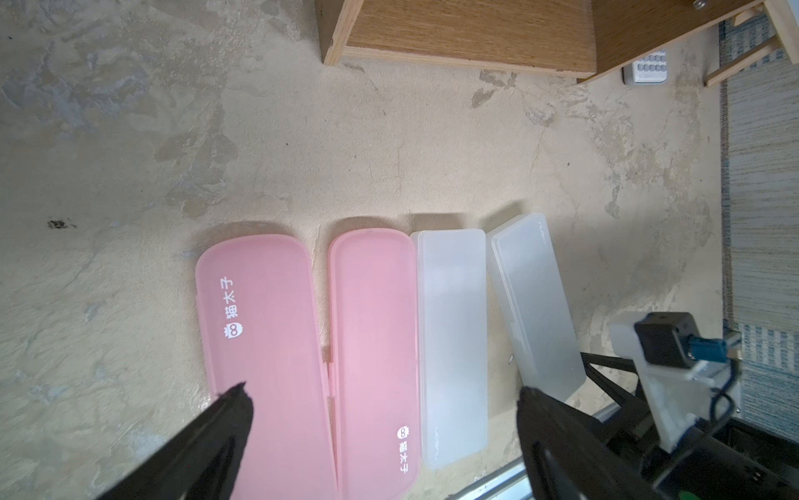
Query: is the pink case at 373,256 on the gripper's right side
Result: no
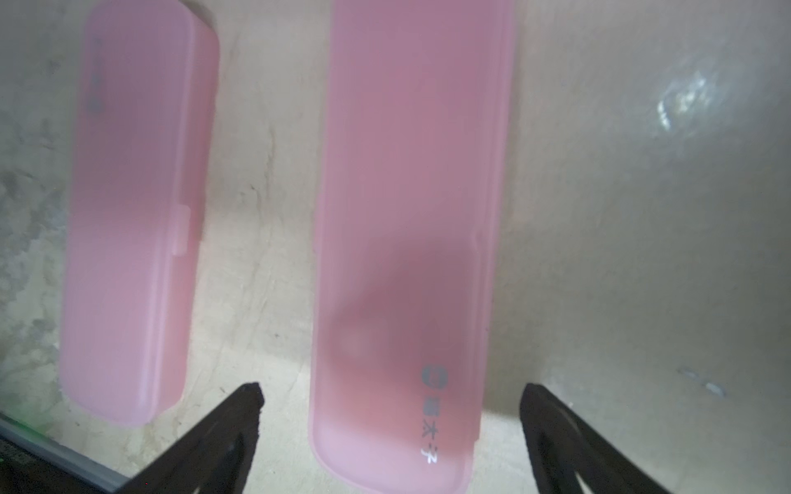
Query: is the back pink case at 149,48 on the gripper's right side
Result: no
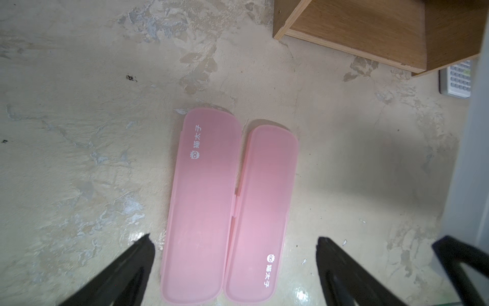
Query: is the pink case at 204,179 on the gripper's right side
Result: no
